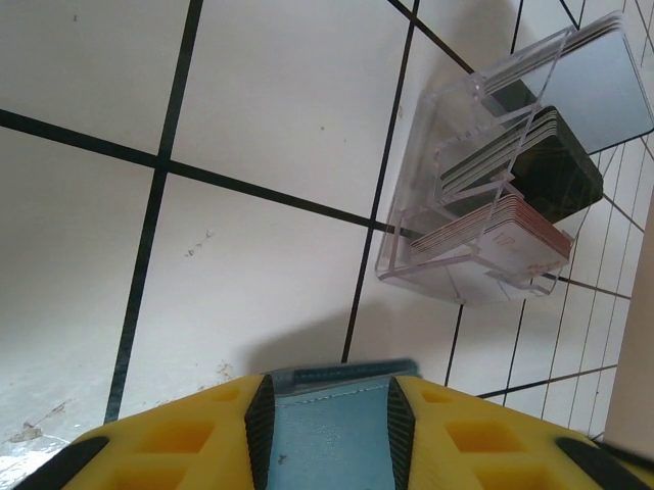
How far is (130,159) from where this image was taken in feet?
0.387

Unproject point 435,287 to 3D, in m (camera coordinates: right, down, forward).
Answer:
(0.059, 0.021, 0.214)

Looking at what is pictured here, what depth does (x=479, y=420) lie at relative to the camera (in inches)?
2.73

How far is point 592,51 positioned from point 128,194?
0.587 feet

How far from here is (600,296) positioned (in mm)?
478

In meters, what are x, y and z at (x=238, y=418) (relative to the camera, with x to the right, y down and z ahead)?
(-0.015, 0.030, 0.070)

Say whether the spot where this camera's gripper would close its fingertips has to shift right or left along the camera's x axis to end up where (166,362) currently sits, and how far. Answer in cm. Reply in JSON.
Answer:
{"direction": "left", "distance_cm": 5.4}

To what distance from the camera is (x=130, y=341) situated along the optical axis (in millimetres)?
125

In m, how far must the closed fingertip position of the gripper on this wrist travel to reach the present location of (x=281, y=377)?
0.074

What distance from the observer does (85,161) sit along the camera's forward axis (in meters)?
0.111

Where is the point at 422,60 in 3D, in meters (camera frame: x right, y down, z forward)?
(0.049, -0.093, 0.200)

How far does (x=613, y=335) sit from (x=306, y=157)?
1.920ft

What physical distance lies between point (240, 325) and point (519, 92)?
0.151m

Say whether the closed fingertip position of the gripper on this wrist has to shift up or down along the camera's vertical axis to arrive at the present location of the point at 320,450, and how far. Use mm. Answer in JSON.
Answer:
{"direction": "down", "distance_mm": 40}

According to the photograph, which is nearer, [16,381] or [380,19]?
[16,381]

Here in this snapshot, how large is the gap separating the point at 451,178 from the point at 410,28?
0.246 feet

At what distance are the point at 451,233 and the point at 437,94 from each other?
0.077m

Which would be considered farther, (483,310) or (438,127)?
(483,310)

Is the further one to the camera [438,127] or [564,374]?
[564,374]

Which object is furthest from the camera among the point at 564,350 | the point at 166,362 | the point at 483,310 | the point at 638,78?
the point at 564,350

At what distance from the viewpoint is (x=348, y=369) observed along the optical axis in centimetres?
19.0

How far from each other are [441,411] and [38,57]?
124mm

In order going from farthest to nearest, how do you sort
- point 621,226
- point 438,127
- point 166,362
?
point 621,226 → point 438,127 → point 166,362

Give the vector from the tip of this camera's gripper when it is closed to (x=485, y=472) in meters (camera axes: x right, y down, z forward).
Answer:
(0.021, -0.003, -0.039)

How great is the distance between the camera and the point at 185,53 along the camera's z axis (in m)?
0.124

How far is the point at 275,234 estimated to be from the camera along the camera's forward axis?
156mm

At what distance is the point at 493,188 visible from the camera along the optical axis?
167 mm
